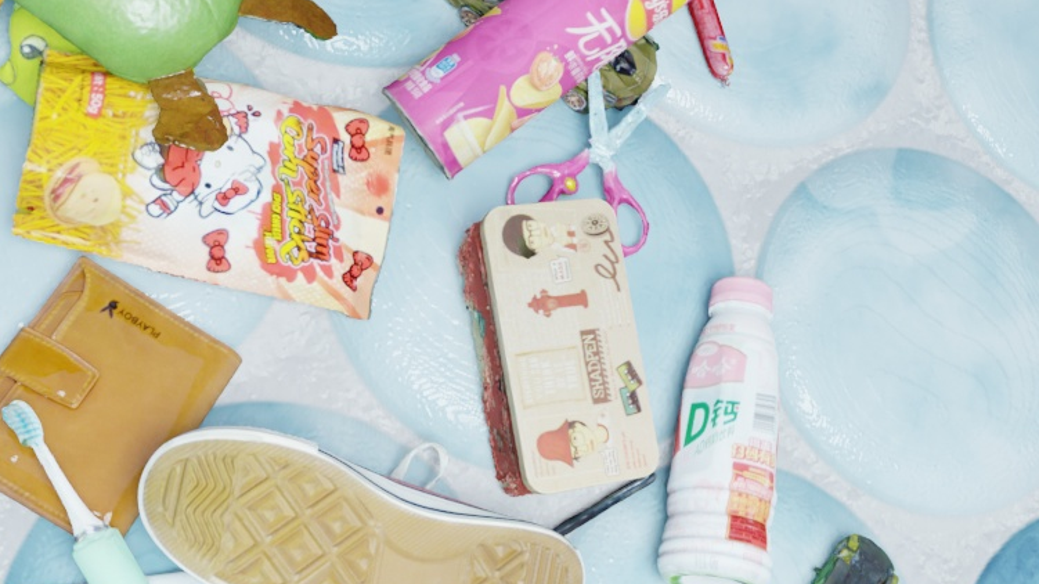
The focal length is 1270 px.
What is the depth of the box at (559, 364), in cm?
76.1
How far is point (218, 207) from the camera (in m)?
0.69
